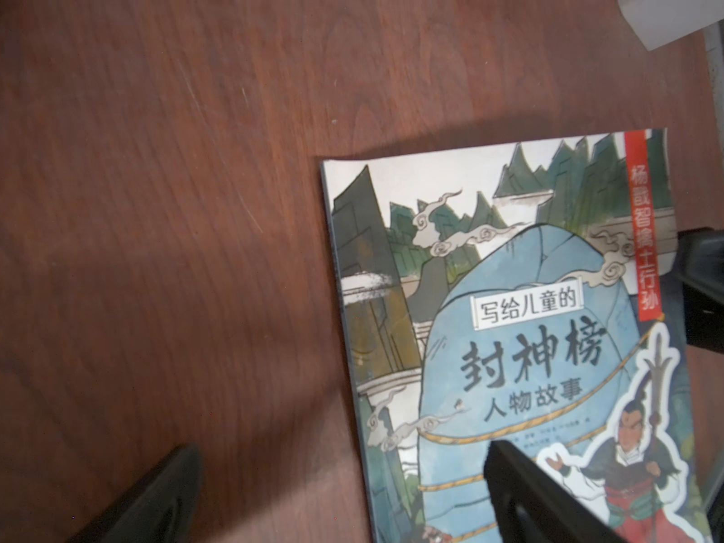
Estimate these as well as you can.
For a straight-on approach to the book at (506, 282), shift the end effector 7.7 centimetres right and 1.9 centimetres up.
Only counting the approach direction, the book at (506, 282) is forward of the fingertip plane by 6.8 centimetres.
